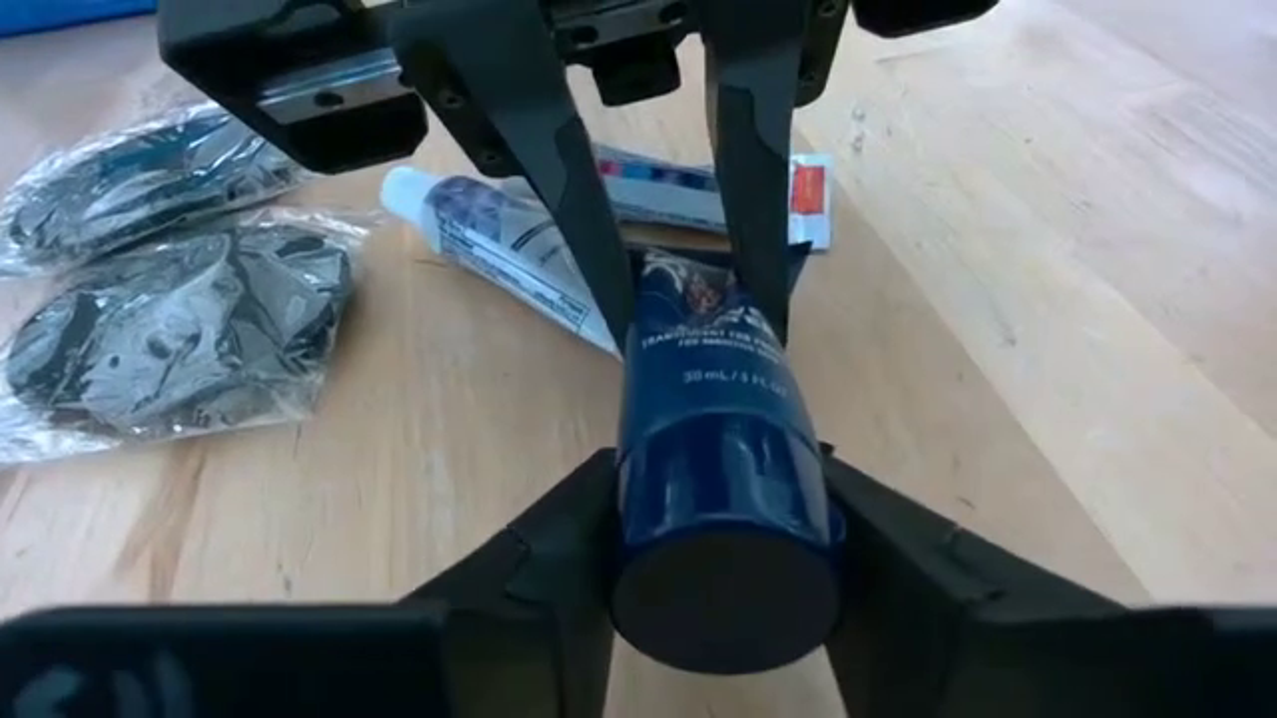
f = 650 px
Distance between the dark blue packet at (725,599) and the white tube at (489,230) please
No need to be exact. Don't use digits.
Thirteen centimetres
Work out how far the white tube at (489,230) is from the camera's viewpoint. No need to be exact. Don't use digits.
Eighteen centimetres
Estimate the dark blue packet at (725,599)'s real width, not how big it looks in the image. No need to be exact. Don't use digits.
Three centimetres
Let me know the depth of the dark blue packet at (725,599). No need to be exact. Don't use digits.
Eight centimetres
